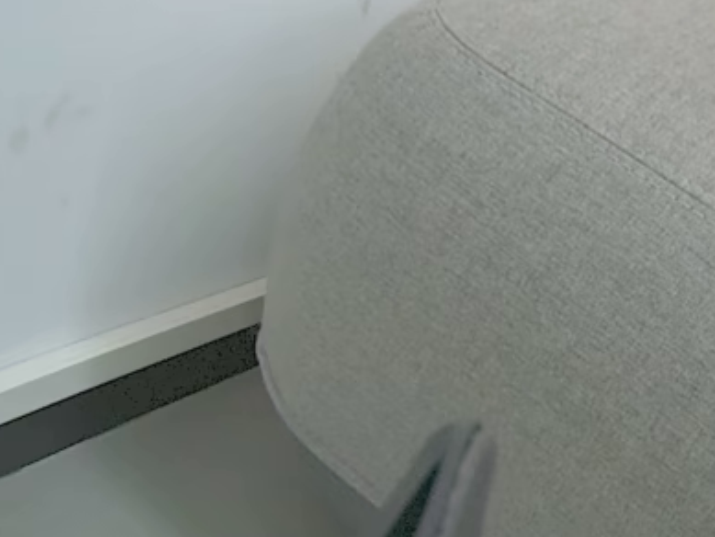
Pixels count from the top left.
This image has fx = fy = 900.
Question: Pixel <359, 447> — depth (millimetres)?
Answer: Roughly 447 mm.

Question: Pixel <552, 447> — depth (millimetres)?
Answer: Roughly 353 mm.

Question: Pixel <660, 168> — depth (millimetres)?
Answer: Roughly 332 mm.

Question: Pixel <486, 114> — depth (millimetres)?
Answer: Roughly 372 mm.

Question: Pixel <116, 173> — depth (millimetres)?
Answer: Roughly 527 mm.

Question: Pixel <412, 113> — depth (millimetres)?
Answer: Roughly 394 mm.

